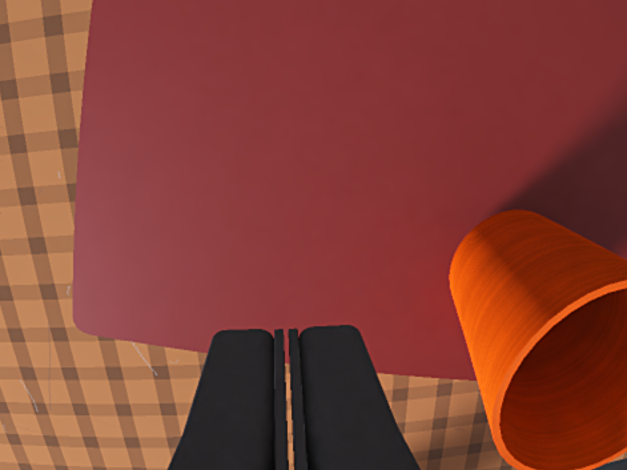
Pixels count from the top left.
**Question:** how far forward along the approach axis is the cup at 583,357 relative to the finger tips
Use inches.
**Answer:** 4.8

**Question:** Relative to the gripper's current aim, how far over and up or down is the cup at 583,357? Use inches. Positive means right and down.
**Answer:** (+5.7, +3.8)

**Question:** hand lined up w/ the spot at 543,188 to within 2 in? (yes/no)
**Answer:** No

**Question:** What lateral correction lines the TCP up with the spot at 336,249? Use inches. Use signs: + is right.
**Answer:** +1.1

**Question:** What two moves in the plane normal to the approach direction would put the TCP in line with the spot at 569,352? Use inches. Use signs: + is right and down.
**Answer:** (+5.5, +3.9)

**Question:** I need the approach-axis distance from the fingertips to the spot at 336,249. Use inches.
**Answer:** 6.6

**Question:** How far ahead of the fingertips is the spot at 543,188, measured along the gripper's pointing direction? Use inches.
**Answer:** 6.8

